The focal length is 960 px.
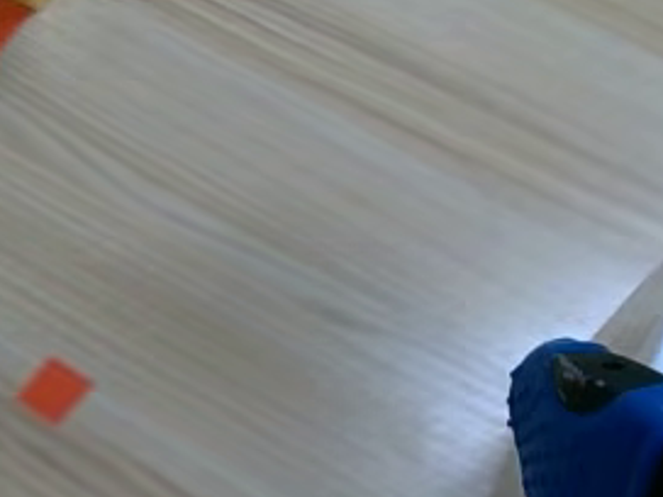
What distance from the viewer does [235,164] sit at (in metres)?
0.38

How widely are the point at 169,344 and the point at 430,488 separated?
10.6 cm

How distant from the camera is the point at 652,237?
367mm

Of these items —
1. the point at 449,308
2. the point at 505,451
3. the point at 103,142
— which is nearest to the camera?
the point at 505,451

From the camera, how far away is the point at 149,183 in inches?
14.61

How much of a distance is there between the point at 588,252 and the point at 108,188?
185mm

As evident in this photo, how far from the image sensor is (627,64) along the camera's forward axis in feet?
1.32

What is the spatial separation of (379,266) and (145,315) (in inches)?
3.47

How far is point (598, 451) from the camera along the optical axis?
106 mm

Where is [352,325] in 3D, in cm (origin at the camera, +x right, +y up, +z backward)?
(0.7, -2.8, -34.8)

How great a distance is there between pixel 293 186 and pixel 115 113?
0.255 ft

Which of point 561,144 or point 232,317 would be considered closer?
point 232,317

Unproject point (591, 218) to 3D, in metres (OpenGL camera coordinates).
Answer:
(0.100, 0.011, -0.371)

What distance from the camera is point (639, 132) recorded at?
1.276ft

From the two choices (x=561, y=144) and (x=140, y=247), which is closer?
(x=140, y=247)

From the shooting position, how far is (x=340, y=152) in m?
0.38

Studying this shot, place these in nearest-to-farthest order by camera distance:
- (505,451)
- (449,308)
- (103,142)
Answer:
(505,451), (449,308), (103,142)

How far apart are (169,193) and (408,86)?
0.11 metres

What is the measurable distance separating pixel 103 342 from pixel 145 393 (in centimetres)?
2.5

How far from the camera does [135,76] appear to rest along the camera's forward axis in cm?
39.3

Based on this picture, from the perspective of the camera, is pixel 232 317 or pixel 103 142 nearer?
pixel 232 317

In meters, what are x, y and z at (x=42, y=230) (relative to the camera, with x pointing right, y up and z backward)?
(-0.109, 0.007, -0.361)

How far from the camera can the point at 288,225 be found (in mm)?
365
